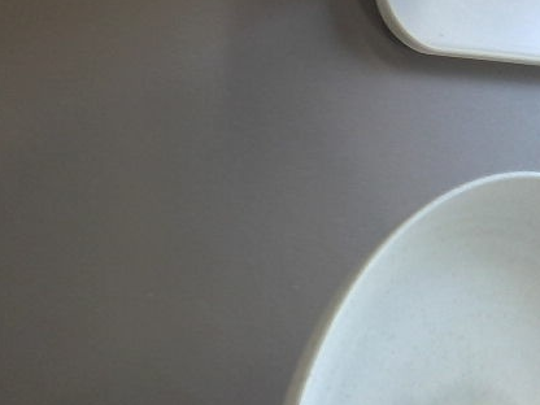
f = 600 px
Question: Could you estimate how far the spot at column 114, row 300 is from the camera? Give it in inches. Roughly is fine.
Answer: 10

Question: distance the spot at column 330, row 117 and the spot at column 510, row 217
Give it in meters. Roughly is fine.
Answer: 0.12

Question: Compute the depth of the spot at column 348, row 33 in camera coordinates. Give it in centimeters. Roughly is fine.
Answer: 32

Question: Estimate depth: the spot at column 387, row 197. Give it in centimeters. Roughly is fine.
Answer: 32

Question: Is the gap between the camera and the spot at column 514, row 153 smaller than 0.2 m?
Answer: Nope.

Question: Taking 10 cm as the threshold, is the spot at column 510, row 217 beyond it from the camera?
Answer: Yep.

